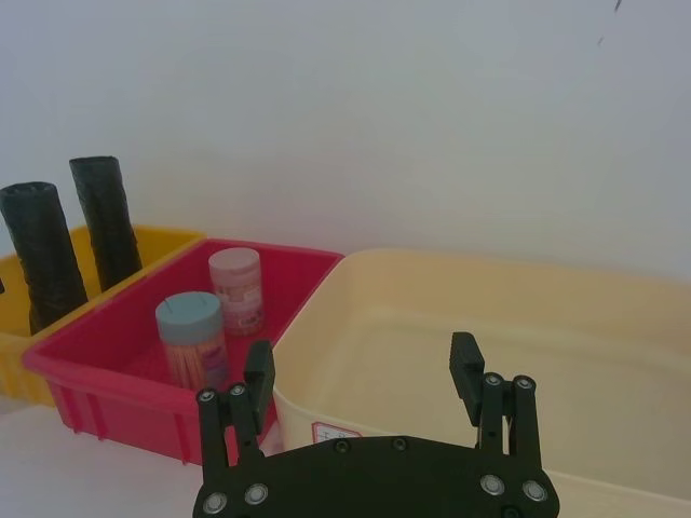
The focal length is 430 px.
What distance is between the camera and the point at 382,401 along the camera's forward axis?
35.4 cm

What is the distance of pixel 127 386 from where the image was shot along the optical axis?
0.268m

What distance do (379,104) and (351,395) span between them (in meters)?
0.287

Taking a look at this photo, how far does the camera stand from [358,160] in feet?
1.538

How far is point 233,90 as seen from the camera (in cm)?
48.2

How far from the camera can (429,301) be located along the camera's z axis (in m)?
0.447

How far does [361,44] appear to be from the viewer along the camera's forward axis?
16.37 inches

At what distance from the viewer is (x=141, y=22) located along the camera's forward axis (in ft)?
1.581

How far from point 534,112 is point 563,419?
0.269 meters

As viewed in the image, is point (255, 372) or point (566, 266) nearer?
point (255, 372)

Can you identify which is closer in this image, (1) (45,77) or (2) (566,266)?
(2) (566,266)

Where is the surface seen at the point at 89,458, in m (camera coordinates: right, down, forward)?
(-0.186, 0.143, 0.302)

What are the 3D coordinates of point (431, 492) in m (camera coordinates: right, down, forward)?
(0.020, 0.056, 0.101)

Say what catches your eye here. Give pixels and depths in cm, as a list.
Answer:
- cream bin [486,264]: 42.1 cm

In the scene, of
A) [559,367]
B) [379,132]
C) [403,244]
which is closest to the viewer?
[559,367]

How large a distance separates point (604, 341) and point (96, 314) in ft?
1.518

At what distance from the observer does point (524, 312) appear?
1.397 feet

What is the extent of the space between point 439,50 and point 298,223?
0.816 ft
